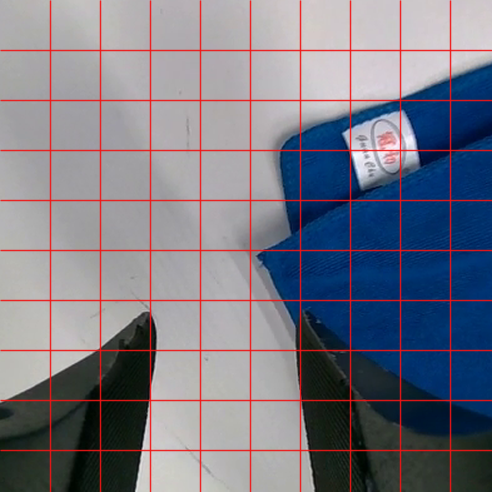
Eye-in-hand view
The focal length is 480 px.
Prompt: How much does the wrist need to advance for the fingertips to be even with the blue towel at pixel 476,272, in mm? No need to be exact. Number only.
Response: 47

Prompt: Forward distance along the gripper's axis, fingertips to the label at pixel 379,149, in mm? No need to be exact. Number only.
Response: 82

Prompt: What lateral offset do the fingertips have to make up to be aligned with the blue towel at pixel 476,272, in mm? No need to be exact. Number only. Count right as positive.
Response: 115

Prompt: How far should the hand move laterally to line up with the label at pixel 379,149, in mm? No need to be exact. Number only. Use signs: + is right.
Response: 68

